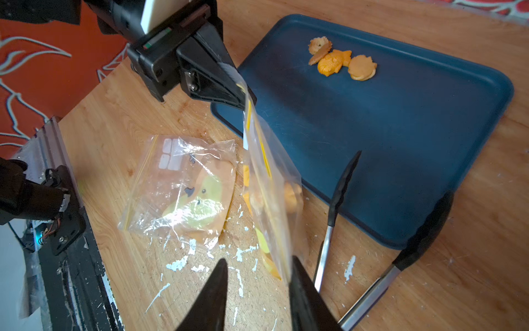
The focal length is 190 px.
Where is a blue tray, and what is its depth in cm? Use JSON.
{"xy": [419, 116], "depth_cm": 26.2}
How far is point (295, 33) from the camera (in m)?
0.385
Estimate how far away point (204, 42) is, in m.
0.174
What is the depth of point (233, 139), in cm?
34.1
